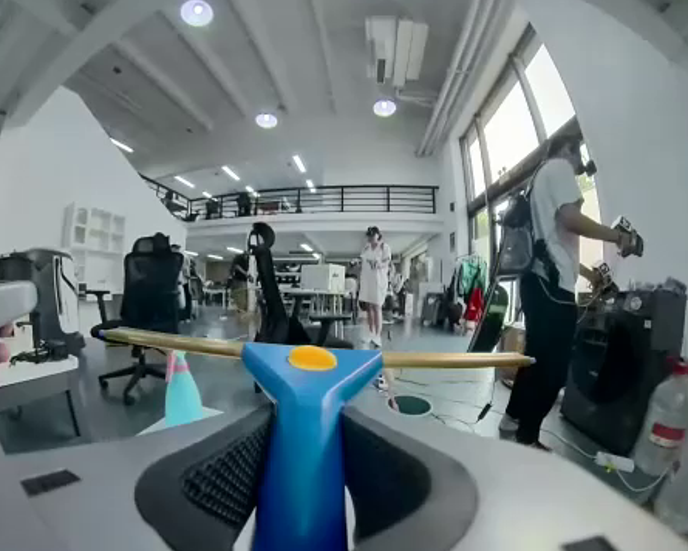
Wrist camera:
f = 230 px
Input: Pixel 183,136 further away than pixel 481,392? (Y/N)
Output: Y
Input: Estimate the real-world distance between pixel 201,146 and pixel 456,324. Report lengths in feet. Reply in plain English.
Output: It's about 29.9 feet.
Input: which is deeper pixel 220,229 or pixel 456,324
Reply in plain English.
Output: Pixel 220,229, I'd say.
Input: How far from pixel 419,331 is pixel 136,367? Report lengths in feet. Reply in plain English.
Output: 15.0 feet or so.
